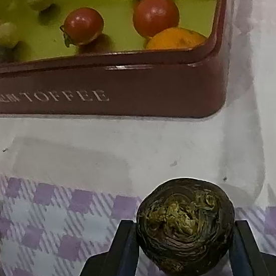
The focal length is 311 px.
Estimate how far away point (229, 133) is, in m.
0.16
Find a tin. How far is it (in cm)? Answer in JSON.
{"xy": [95, 98], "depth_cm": 16.7}
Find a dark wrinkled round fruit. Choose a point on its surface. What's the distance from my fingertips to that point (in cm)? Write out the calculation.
Where the fingertips would meet: pixel (185, 236), depth ≈ 12.9 cm
Dark wrinkled round fruit: pixel (184, 234), depth ≈ 10.7 cm
Ahead = object depth - fingertip depth = 10.7 - 12.9 = -2.2 cm
Right of the fingertips ≈ 0.0 cm
Down from the fingertips ≈ -0.7 cm
Total distance = √(ahead² + right² + down²) = √((-2.2)² + 0.0² + (-0.7)²) = 2.3 cm
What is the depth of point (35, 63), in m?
0.14
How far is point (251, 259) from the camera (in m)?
0.09
